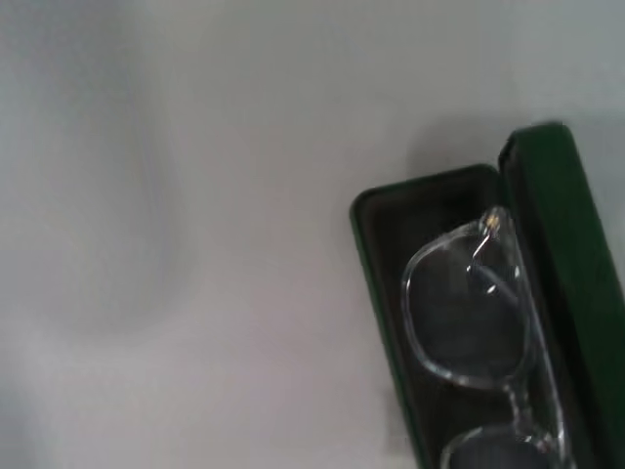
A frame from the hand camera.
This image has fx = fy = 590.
**Question:** Give an estimate of the distance between the case at pixel <376, 253> and point <230, 319>.
**Answer:** 2.7 inches

**Question:** Given 5 inches, is the case at pixel <376, 253> nearer the camera than that?
**Answer:** no

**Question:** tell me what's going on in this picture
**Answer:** An open case with a pair of clear-framed glasses inside sits at the lower right, partly cut off by the edge of the photo. The rest is a plain, pale grey surface with some soft shadows, and the image is a bit blurry.

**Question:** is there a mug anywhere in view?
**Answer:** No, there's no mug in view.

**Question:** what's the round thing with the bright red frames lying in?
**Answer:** the frames are clear, not red, and they're in a rectangular case

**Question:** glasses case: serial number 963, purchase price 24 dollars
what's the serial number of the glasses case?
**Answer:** The glasses case's serial number is 963.

**Question:** Point <438, 212> further away than point <589, 385>?
**Answer:** yes

